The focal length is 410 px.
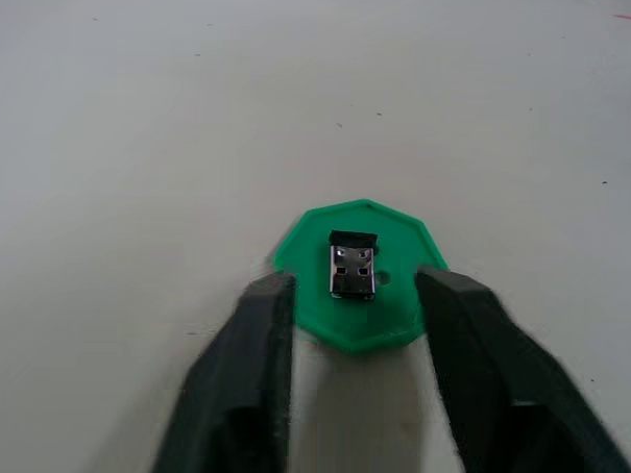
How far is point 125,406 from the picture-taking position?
0.10 metres

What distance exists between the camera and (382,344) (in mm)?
103

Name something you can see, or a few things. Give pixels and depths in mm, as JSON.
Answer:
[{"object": "tiny dark receiver", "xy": [353, 265], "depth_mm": 114}]

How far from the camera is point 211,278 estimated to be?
122mm

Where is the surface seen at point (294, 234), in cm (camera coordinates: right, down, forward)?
(-0.6, 0.0, 12.6)

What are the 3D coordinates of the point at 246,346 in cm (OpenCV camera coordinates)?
(-1.1, 1.8, 6.6)

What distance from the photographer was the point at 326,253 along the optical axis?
121 mm

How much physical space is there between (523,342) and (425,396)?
39 millimetres

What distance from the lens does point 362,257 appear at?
11.6cm

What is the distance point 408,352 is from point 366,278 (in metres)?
0.02

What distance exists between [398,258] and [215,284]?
0.06 metres

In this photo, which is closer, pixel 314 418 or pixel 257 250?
pixel 314 418

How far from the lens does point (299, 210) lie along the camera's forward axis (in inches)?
5.43

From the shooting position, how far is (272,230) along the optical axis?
5.24 inches

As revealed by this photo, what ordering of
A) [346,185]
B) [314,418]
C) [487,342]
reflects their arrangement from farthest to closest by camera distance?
[346,185] → [314,418] → [487,342]

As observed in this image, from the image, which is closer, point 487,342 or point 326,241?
point 487,342

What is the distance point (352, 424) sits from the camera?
94mm
